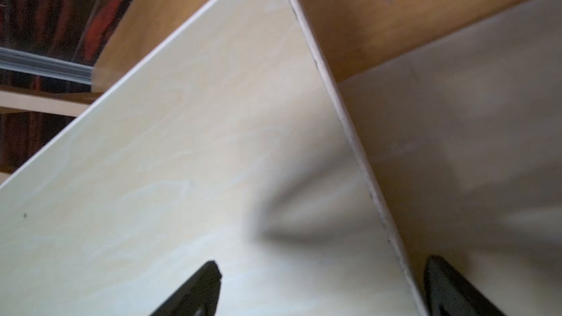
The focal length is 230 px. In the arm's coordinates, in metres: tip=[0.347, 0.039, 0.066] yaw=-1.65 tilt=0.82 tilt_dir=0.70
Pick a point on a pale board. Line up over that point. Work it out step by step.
Pale board: at (207, 164)
Where the gripper would land: (376, 240)
Gap right in the picture ≈ -0.075 m
Gap up in the picture ≈ 0.042 m
Picture right, in the arm's axes = (cos(yaw), sin(yaw)) = (cos(-1.65), sin(-1.65)) = (-0.079, -0.997)
Picture up, in the arm's axes = (-sin(yaw), cos(yaw)) = (0.997, -0.079)
Move = gap right × picture right + gap up × picture up = -0.075 × (-0.079, -0.997) + 0.042 × (0.997, -0.079) = (0.048, 0.071) m
Goal = tip + move = (0.347, 0.039) + (0.048, 0.071) = (0.395, 0.110) m
Length of the move = √(0.048² + 0.071²) = 0.086 m
Lined up to begin with (within 0.02 m)? 0.086 ≥ 0.02, so no
